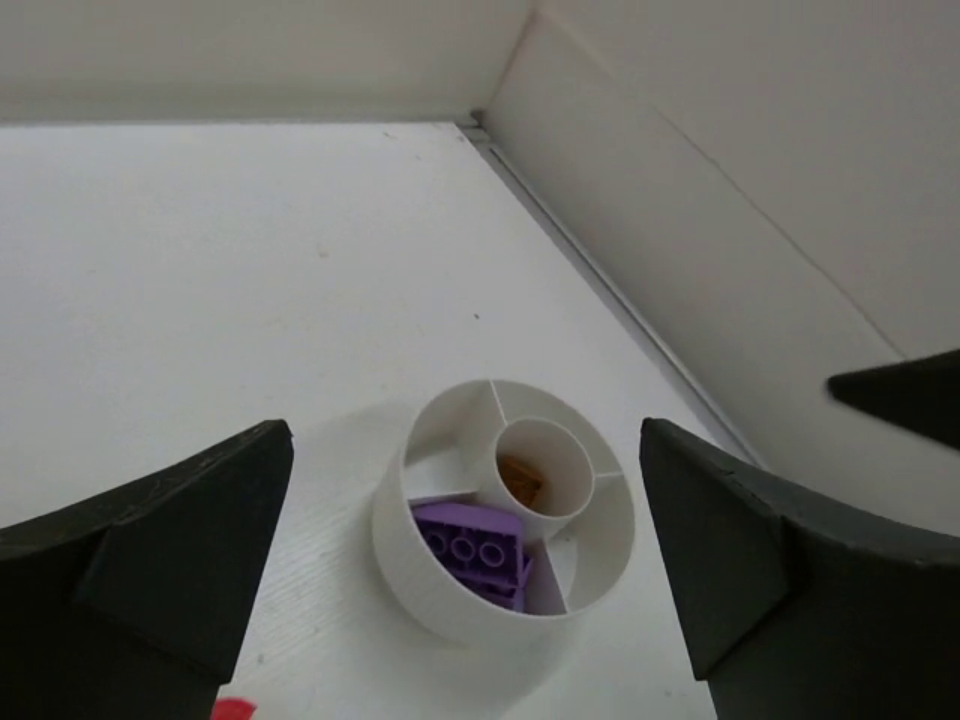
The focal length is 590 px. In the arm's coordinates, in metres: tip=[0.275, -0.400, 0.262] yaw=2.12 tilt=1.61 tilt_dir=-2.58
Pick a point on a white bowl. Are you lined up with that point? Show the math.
White bowl: at (578, 546)
Spot straight below the gripper: (299, 671)
Offset right in the picture ≈ 0.164 m
Offset up in the picture ≈ 0.085 m
Picture right, in the arm's axes = (cos(yaw), sin(yaw)) = (cos(2.12), sin(2.12)) = (-0.522, 0.853)
Picture up, in the arm's axes = (-sin(yaw), cos(yaw)) = (-0.853, -0.522)
Move = offset right × picture right + offset up × picture up = 0.164 × (-0.522, 0.853) + 0.085 × (-0.853, -0.522) = (-0.158, 0.096) m
New position = tip + move = (0.275, -0.400) + (-0.158, 0.096) = (0.117, -0.304) m
Distance to move = √((-0.158)² + 0.096²) = 0.185 m
Lined up (within 0.02 m)? 0.185 ≥ 0.02, so no
